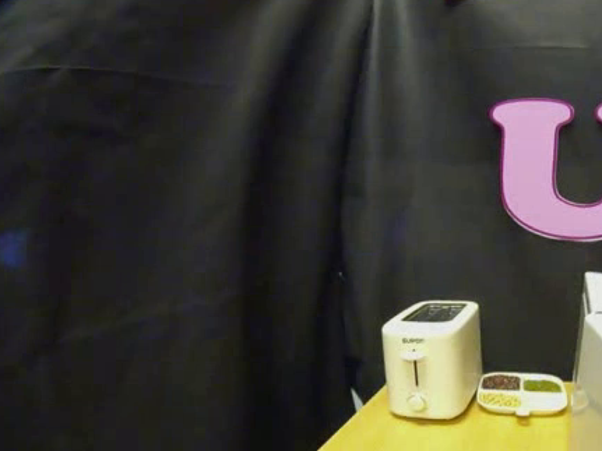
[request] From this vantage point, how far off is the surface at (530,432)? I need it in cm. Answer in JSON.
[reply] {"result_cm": 47.6}
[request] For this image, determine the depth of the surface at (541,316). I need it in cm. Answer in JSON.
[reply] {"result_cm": 68.4}
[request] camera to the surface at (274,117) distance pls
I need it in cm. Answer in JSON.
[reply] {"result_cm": 74.6}
